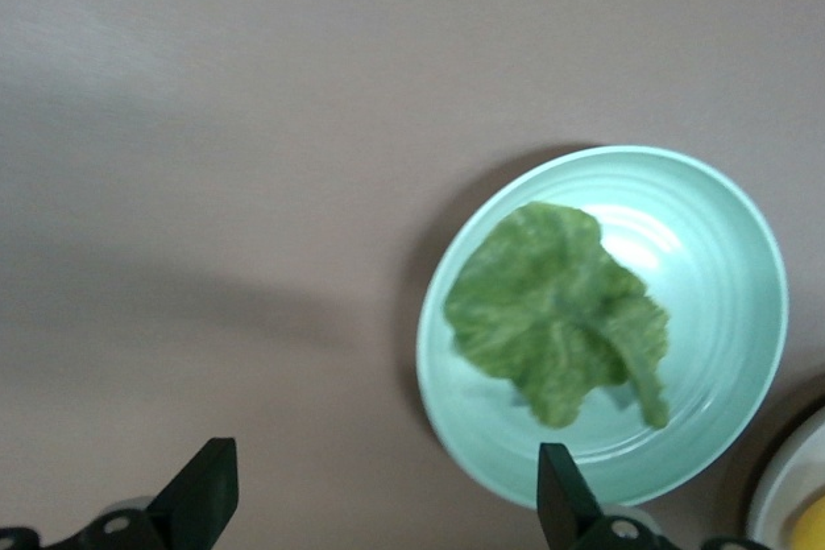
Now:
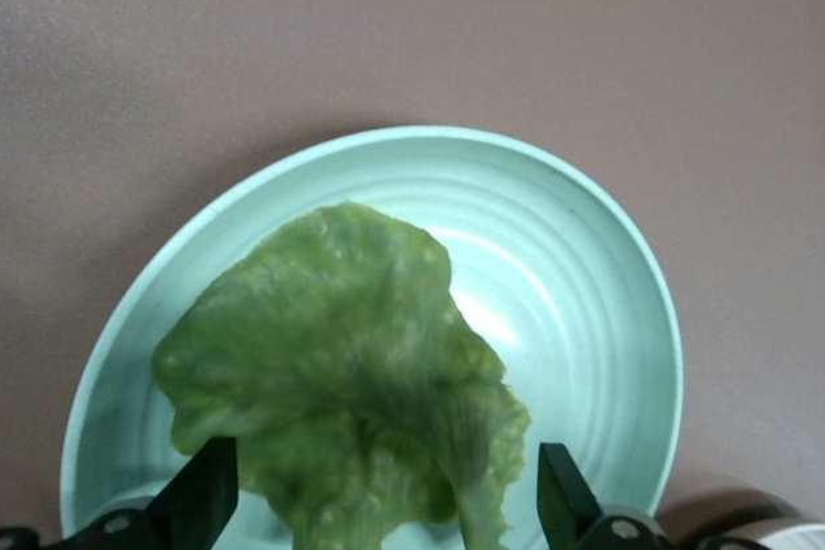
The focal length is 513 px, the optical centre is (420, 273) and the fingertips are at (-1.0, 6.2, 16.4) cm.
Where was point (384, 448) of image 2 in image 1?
[577, 341]
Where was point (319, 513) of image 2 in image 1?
[544, 382]
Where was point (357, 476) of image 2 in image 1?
[564, 359]
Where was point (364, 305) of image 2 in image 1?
[552, 260]
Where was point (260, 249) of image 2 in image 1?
[487, 239]
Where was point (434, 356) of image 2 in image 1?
[598, 284]
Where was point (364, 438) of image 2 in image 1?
[564, 337]
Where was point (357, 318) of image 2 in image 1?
[549, 268]
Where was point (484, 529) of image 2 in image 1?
[647, 386]
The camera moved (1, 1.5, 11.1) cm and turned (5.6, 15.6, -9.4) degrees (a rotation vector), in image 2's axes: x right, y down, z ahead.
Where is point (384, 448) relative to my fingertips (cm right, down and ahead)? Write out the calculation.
Match in image 1: (577, 341)
Lens distortion: small
With the camera's turn undone = (577, 341) rotated by (-5.6, -15.6, 9.4) degrees = (418, 402)
Shift in y = 402 − 448 = -46 px
Pixels from centre = 402 − 273 = 129 px
Depth = (focal length × move down − pixels from centre × move ahead) / shift = (513 × 1.5 − 129 × 11.1) / (-46) = (769.5 − 1431.9) / (-46) = -662.4 / (-46) = 14.4 cm
Right of the camera = (x − centre x) × depth / focal length = (384 − 420) × 14.4 / 513 = -1.0 cm
Down from the camera = (y − centre y) × depth / focal length = (448 − 273) × 14.4 / 513 = 4.9 cm
Offset = (right, down, depth) − fingertips = (-1.0, 4.9, 14.4) − (-1.0, 6.2, 16.4) = (0.0, -1.3, -2.0) cm
Between the fingers? maybe
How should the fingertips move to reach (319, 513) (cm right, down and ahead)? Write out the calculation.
Match in image 1: (544, 382)
Lens distortion: small
With the camera's turn undone = (544, 382) rotated by (-5.6, -15.6, 9.4) degrees = (380, 440)
Shift in y = 440 − 513 = -73 px
Pixels from centre = 440 − 273 = 167 px
Depth = (focal length × move down − pixels from centre × move ahead) / shift = (513 × 1.5 − 167 × 11.1) / (-73) = (769.5 − 1853.7) / (-73) = -1084.2 / (-73) = 14.9 cm
Right of the camera = (x − centre x) × depth / focal length = (319 − 420) × 14.9 / 513 = -2.9 cm
Down from the camera = (y − centre y) × depth / focal length = (513 − 273) × 14.9 / 513 = 7.0 cm
Offset = (right, down, depth) − fingertips = (-2.9, 7.0, 14.9) − (-1.0, 6.2, 16.4) = (-1.9, 0.8, -1.5) cm
Between the fingers? yes
